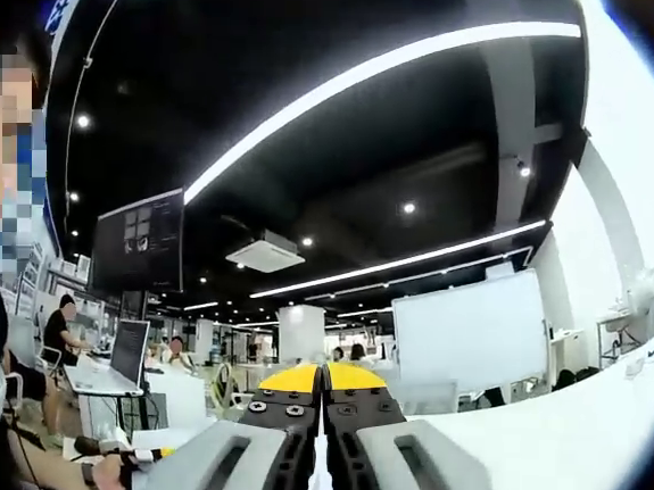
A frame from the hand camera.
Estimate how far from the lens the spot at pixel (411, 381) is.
The camera is 39in from the spot at pixel (411, 381).
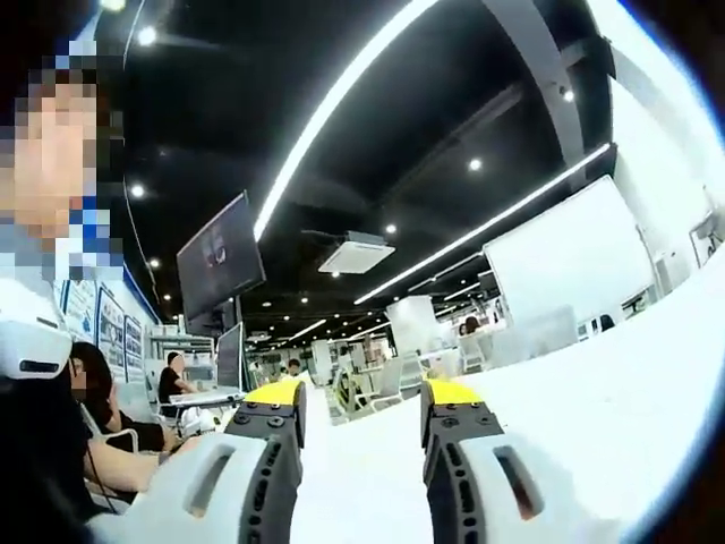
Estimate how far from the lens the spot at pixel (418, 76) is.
The camera is 65in from the spot at pixel (418, 76).
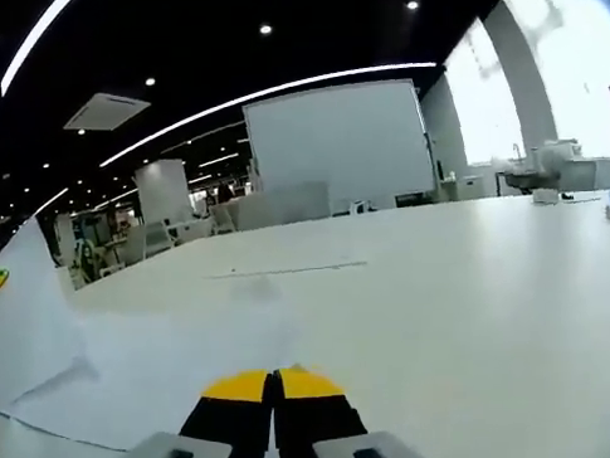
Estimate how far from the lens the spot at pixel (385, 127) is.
The camera is 48in from the spot at pixel (385, 127).
